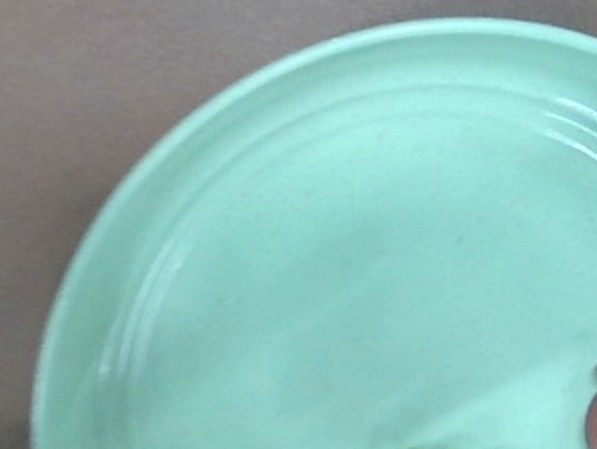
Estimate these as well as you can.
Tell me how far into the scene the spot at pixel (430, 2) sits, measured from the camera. Approximately 8 inches
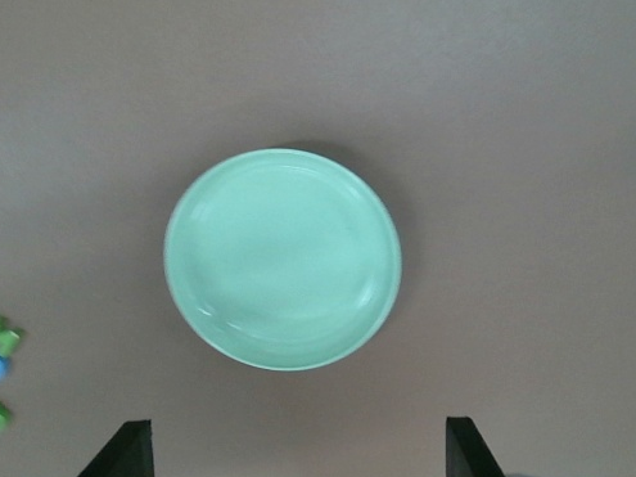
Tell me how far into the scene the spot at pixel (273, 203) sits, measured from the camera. Approximately 17 inches
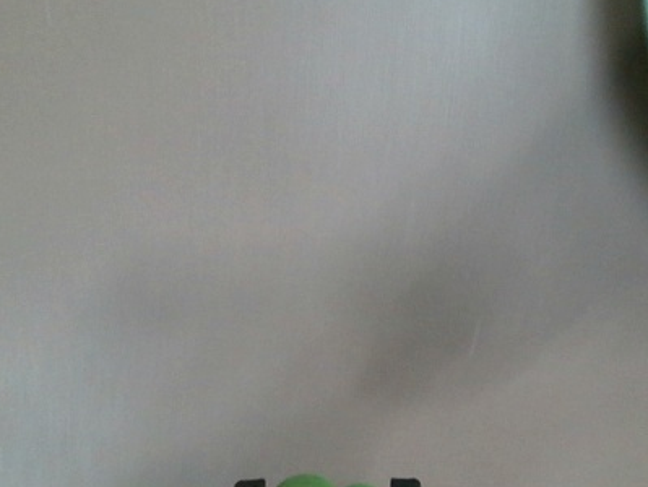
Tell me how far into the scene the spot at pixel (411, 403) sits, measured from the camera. Approximately 8 inches
